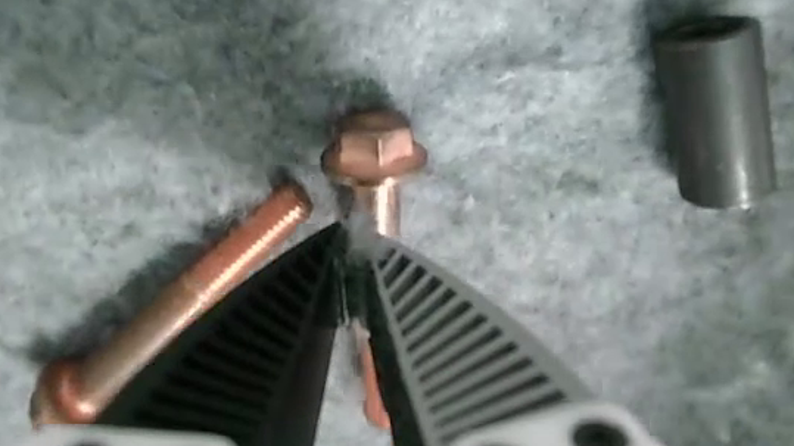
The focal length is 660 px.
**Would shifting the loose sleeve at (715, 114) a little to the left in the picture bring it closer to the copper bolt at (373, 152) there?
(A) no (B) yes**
B

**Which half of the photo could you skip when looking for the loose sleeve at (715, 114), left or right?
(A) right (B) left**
B

